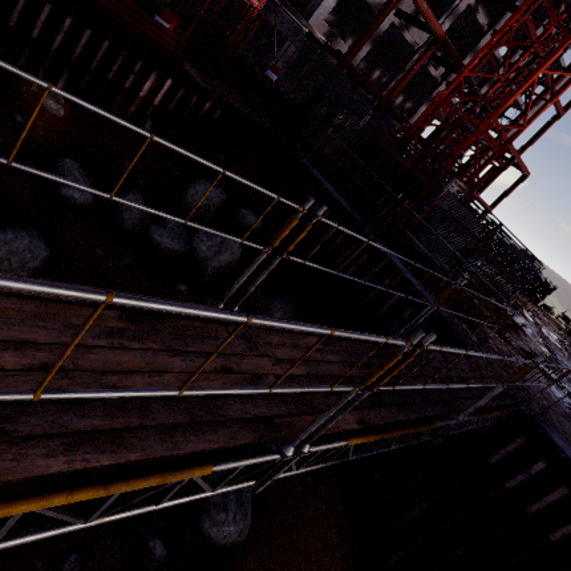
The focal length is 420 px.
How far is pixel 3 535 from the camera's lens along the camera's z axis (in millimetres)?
2131

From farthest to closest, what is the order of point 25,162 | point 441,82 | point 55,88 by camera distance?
point 441,82
point 25,162
point 55,88

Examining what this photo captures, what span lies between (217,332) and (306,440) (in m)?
1.16

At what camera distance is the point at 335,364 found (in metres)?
4.96

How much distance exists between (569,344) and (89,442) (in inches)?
1530

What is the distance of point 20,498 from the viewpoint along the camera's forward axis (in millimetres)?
1994

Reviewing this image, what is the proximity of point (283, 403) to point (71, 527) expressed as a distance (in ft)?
5.81

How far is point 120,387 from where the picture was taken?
2695 mm

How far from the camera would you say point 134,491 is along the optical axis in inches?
331

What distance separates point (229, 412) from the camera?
3211mm

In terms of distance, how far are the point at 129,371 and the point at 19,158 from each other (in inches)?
381

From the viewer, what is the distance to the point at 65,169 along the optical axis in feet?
33.4

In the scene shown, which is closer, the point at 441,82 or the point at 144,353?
the point at 144,353

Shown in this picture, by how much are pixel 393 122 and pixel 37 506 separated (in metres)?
31.3

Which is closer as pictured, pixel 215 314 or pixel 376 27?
pixel 215 314

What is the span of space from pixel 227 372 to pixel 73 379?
4.21 ft

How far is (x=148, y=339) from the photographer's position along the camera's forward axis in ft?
10.4

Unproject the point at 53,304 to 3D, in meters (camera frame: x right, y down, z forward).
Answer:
(-1.56, 0.12, 2.80)

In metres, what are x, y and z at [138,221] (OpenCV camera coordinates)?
(-3.96, -1.74, 11.08)

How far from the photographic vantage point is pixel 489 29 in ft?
88.7

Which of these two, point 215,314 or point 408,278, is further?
point 408,278

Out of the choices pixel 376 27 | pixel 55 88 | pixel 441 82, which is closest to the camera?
pixel 55 88

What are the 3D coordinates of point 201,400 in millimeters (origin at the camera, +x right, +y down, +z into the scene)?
(-609, 806, 3097)
